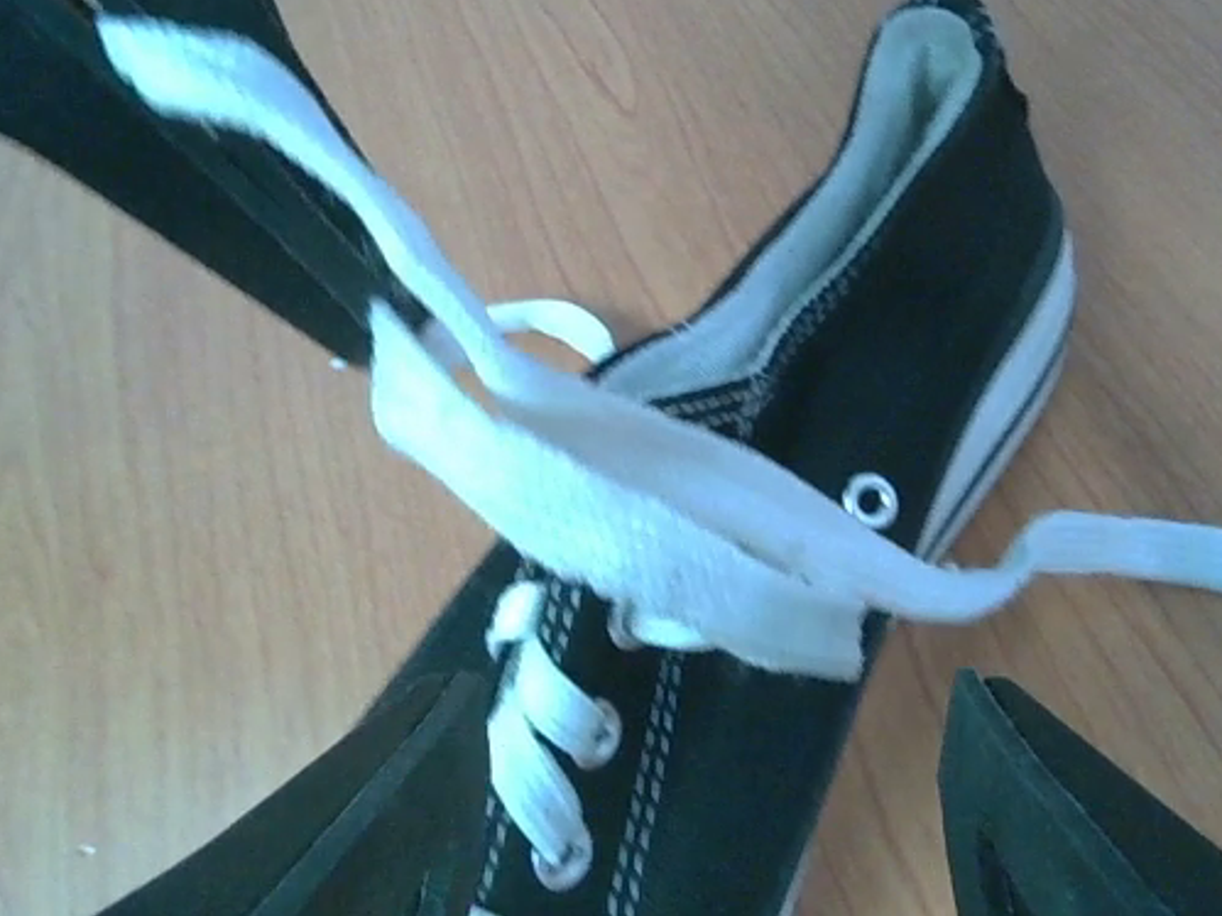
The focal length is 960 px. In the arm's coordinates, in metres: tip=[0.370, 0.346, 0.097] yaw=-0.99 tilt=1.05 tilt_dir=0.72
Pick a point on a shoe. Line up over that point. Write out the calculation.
Shoe: pixel (686, 728)
Going straight down, the gripper lands at: (801, 825)
Offset right in the picture ≈ -0.016 m
Offset up in the picture ≈ 0.013 m
Picture right, in the arm's axes = (cos(yaw), sin(yaw)) = (cos(-0.99), sin(-0.99)) = (0.549, -0.836)
Picture up, in the arm's axes = (-sin(yaw), cos(yaw)) = (0.836, 0.549)
Move = offset right × picture right + offset up × picture up = -0.016 × (0.549, -0.836) + 0.013 × (0.836, 0.549) = (0.002, 0.021) m
Target = tip + move = (0.370, 0.346) + (0.002, 0.021) = (0.372, 0.367) m
Distance to move = √(0.002² + 0.021²) = 0.021 m
Lined up to begin with (within 0.02 m)? 0.021 ≥ 0.02, so no
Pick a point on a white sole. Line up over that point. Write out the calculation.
White sole: pixel (1012, 402)
Going straight down, the gripper lands at: (801, 825)
Offset right in the picture ≈ 0.042 m
Offset up in the picture ≈ 0.074 m
Picture right, in the arm's axes = (cos(yaw), sin(yaw)) = (cos(-0.99), sin(-0.99)) = (0.549, -0.836)
Picture up, in the arm's axes = (-sin(yaw), cos(yaw)) = (0.836, 0.549)
Move = offset right × picture right + offset up × picture up = 0.042 × (0.549, -0.836) + 0.074 × (0.836, 0.549) = (0.085, 0.006) m
Target = tip + move = (0.370, 0.346) + (0.085, 0.006) = (0.455, 0.352) m
Distance to move = √(0.085² + 0.006²) = 0.085 m
Lined up to begin with (within 0.02 m)? 0.085 ≥ 0.02, so no
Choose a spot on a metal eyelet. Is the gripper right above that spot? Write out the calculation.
Metal eyelet: pixel (873, 500)
Going straight down, the gripper lands at: (801, 825)
Offset right in the picture ≈ 0.015 m
Offset up in the picture ≈ 0.047 m
Picture right, in the arm's axes = (cos(yaw), sin(yaw)) = (cos(-0.99), sin(-0.99)) = (0.549, -0.836)
Picture up, in the arm's axes = (-sin(yaw), cos(yaw)) = (0.836, 0.549)
Move = offset right × picture right + offset up × picture up = 0.015 × (0.549, -0.836) + 0.047 × (0.836, 0.549) = (0.048, 0.013) m
Target = tip + move = (0.370, 0.346) + (0.048, 0.013) = (0.418, 0.359) m
Distance to move = √(0.048² + 0.013²) = 0.050 m
Lined up (within 0.02 m)? 0.050 ≥ 0.02, so no
